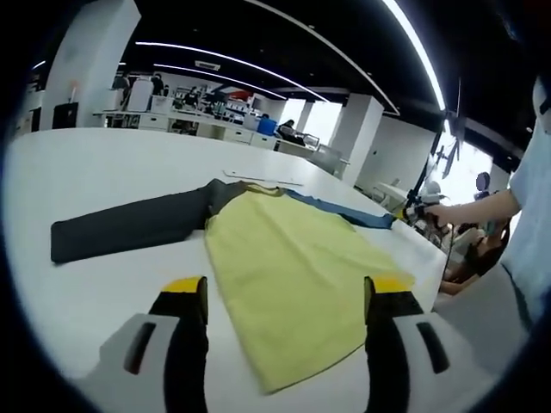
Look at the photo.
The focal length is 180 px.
Which one is deeper in the image, the yellow garment @ (293, 275) or pixel (174, 171)? -> pixel (174, 171)
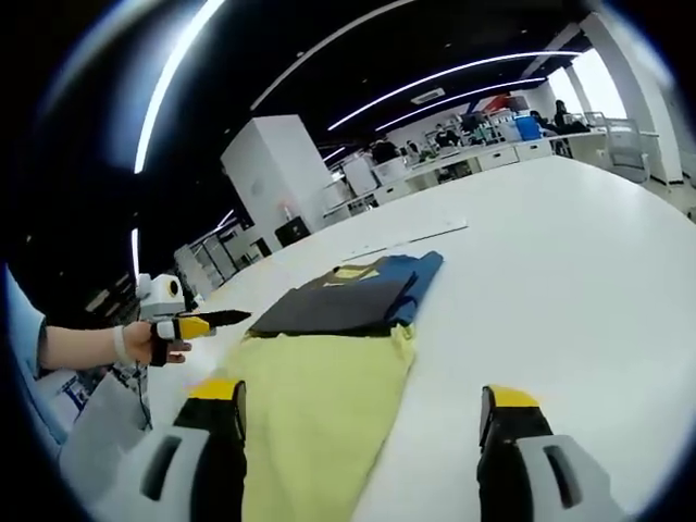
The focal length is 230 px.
Which one is deeper in the image, the white strip @ (418, 234) or pixel (312, 158)? -> pixel (312, 158)
